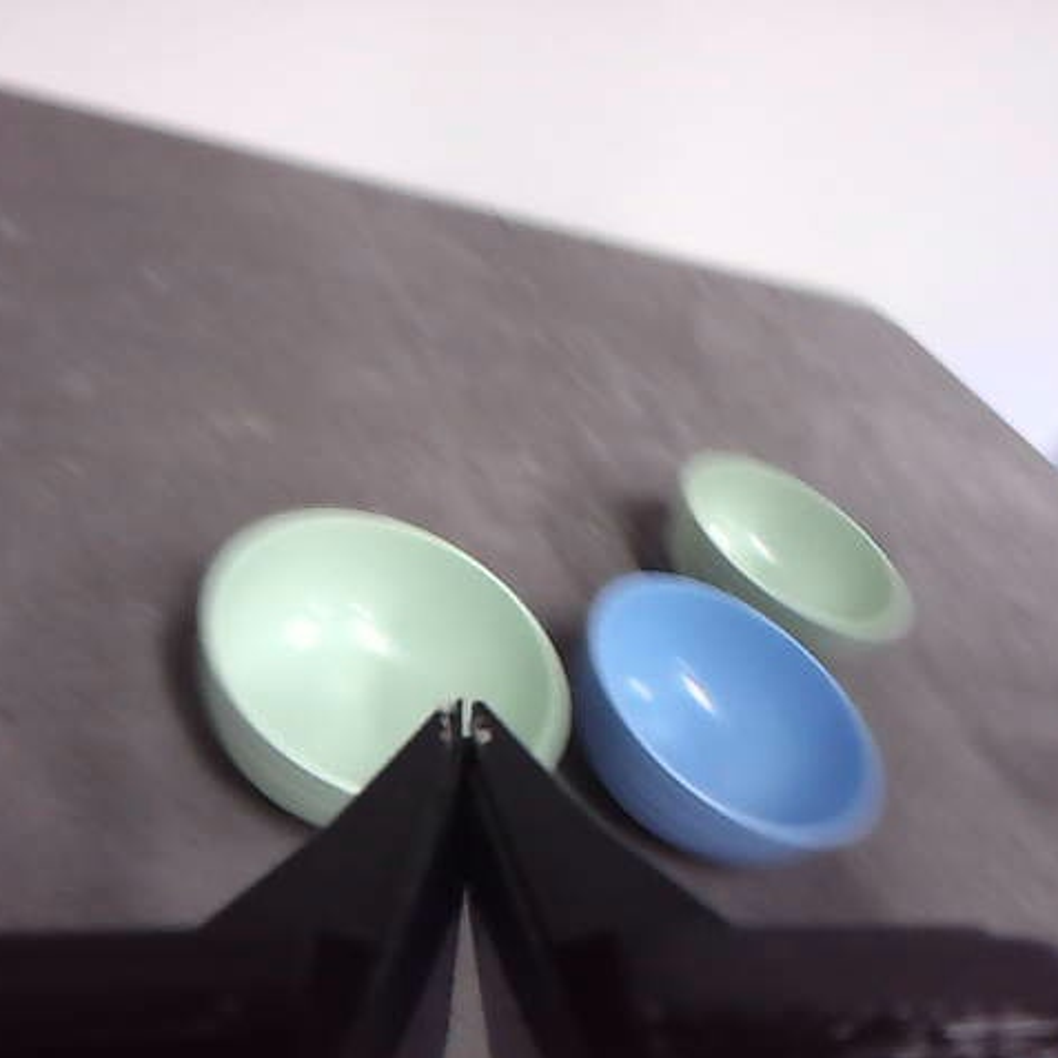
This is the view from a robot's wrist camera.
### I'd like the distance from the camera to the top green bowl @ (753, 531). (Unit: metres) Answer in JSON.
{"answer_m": 0.617}

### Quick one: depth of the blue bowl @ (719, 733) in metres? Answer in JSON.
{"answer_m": 0.475}

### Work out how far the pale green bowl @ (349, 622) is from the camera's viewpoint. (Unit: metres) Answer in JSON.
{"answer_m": 0.417}

